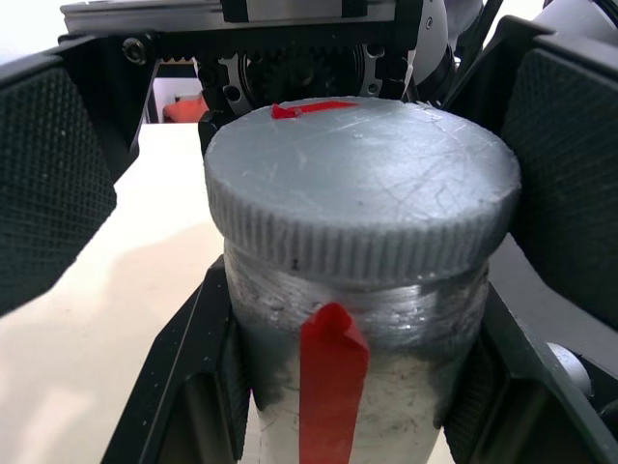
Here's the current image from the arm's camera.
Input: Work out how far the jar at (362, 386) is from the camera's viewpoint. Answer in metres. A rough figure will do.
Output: 0.06 m
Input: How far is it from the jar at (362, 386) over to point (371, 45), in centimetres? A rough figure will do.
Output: 8 cm
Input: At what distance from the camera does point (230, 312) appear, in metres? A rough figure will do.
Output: 0.07 m
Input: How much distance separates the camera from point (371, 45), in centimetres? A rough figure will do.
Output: 10 cm
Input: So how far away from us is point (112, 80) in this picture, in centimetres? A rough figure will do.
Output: 8 cm
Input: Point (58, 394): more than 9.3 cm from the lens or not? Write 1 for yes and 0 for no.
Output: 1
